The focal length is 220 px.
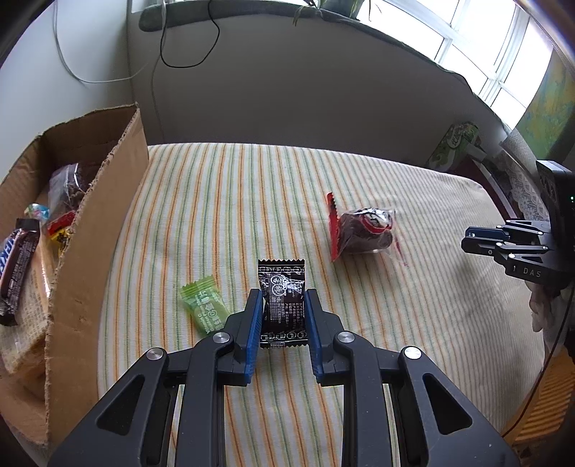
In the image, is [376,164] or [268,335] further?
[376,164]

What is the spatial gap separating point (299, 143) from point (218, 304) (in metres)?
0.640

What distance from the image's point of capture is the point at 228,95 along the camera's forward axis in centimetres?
48.0

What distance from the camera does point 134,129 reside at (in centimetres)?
12.8

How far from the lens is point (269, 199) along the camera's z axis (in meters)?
0.185

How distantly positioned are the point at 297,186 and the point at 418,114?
2.296 feet

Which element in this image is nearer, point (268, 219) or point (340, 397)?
point (340, 397)

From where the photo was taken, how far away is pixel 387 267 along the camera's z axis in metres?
0.172

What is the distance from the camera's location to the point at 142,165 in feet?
0.550

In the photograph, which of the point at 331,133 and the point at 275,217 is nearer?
the point at 275,217

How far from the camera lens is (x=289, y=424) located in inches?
3.84

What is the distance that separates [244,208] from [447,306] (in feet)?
0.693

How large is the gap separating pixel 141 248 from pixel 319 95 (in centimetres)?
58.9

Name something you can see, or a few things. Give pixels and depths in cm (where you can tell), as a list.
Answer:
- chocolate bar (16, 266)
- striped tablecloth (223, 216): 16.8 cm
- open cardboard box (90, 223)
- black snack packet (283, 302): 11.9 cm
- light green packet (203, 304): 12.6 cm

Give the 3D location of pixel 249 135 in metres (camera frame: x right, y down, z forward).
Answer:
(-0.100, -0.311, 0.602)

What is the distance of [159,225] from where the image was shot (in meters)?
0.152

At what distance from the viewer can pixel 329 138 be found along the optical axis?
2.137 ft

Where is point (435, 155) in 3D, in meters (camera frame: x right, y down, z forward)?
(0.640, -0.351, 0.716)
